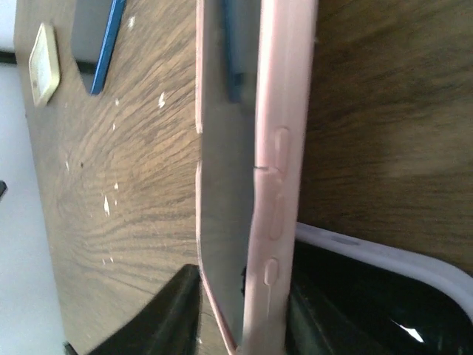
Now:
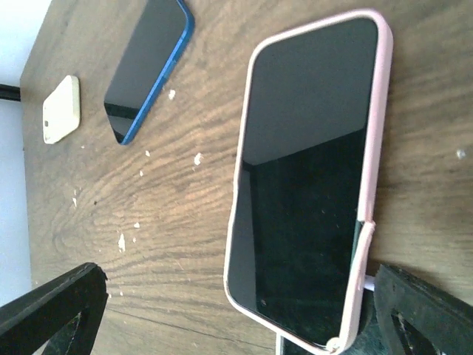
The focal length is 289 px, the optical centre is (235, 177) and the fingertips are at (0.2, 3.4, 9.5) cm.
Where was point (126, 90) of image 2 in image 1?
[90, 28]
